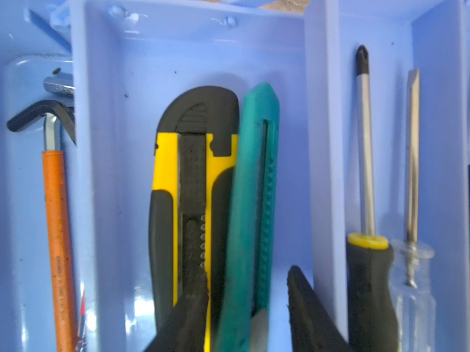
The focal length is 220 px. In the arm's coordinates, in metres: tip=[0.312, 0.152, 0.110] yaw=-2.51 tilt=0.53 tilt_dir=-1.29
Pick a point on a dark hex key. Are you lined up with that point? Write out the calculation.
Dark hex key: at (34, 116)
Going straight down, the gripper lands at: (243, 279)
Gap right in the picture ≈ -0.132 m
Gap up in the picture ≈ 0.078 m
Picture right, in the arm's axes = (cos(yaw), sin(yaw)) = (cos(-2.51), sin(-2.51)) = (-0.807, -0.590)
Picture up, in the arm's axes = (-sin(yaw), cos(yaw)) = (0.590, -0.807)
Move = gap right * picture right + gap up * picture up = -0.132 * (-0.807, -0.590) + 0.078 * (0.590, -0.807) = (0.153, 0.015) m
Target = tip + move = (0.312, 0.152) + (0.153, 0.015) = (0.465, 0.167) m
Distance to move = sqrt(0.153^2 + 0.015^2) = 0.154 m
Lined up (within 0.02 m)? 0.154 >= 0.02, so no
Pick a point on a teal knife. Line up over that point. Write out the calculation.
Teal knife: at (256, 173)
Going straight down, the gripper lands at: (243, 279)
Gap right in the picture ≈ 0.007 m
Gap up in the picture ≈ 0.043 m
Picture right, in the arm's axes = (cos(yaw), sin(yaw)) = (cos(-2.51), sin(-2.51)) = (-0.807, -0.590)
Picture up, in the arm's axes = (-sin(yaw), cos(yaw)) = (0.590, -0.807)
Move = gap right * picture right + gap up * picture up = 0.007 * (-0.807, -0.590) + 0.043 * (0.590, -0.807) = (0.020, -0.039) m
Target = tip + move = (0.312, 0.152) + (0.020, -0.039) = (0.332, 0.113) m
Distance to move = sqrt(0.020^2 + (-0.039)^2) = 0.044 m
Lined up before the move (within 0.02 m)? 0.044 >= 0.02, so no
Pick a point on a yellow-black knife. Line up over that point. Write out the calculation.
Yellow-black knife: at (192, 152)
Going straight down, the gripper lands at: (243, 279)
Gap right in the picture ≈ -0.022 m
Gap up in the picture ≈ 0.052 m
Picture right, in the arm's axes = (cos(yaw), sin(yaw)) = (cos(-2.51), sin(-2.51)) = (-0.807, -0.590)
Picture up, in the arm's axes = (-sin(yaw), cos(yaw)) = (0.590, -0.807)
Move = gap right * picture right + gap up * picture up = -0.022 * (-0.807, -0.590) + 0.052 * (0.590, -0.807) = (0.048, -0.029) m
Target = tip + move = (0.312, 0.152) + (0.048, -0.029) = (0.360, 0.123) m
Distance to move = sqrt(0.048^2 + (-0.029)^2) = 0.056 m
Lined up before the move (within 0.02 m)? 0.056 >= 0.02, so no
